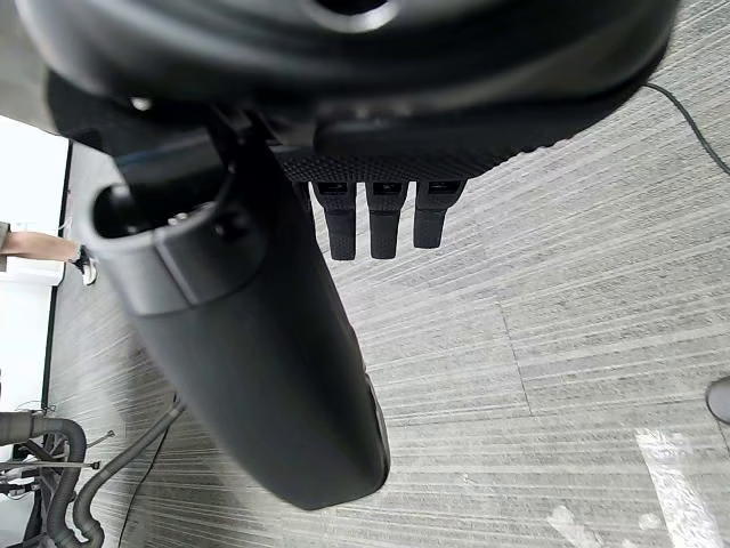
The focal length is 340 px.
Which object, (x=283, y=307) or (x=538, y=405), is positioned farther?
(x=538, y=405)

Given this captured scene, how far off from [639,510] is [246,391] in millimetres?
676

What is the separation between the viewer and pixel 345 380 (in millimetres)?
75

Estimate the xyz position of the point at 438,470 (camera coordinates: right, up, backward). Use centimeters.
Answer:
(13.6, -38.6, -68.6)

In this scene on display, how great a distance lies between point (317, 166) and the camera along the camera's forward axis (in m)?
0.081

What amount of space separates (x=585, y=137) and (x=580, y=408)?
0.471m

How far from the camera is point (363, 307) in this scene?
864 millimetres

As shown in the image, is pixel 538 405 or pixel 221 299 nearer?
pixel 221 299

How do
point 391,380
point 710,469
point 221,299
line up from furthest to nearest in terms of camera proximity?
point 391,380 → point 710,469 → point 221,299

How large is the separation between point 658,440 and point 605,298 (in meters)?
0.215

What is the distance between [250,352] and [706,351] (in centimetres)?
65.2

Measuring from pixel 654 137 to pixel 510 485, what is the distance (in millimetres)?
636

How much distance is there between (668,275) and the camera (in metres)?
0.511

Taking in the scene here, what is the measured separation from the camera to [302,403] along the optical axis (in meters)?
0.069

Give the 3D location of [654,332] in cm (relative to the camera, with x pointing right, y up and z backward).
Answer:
(42.6, -8.2, -51.1)

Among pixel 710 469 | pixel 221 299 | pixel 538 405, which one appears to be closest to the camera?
pixel 221 299

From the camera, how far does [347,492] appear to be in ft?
0.289

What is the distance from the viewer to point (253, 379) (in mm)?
63

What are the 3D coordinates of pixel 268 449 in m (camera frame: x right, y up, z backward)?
(-0.021, -0.036, -0.072)

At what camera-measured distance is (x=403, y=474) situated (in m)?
0.732

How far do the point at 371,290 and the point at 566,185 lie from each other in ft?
1.539

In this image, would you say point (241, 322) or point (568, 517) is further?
point (568, 517)

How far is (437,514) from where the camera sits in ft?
2.215
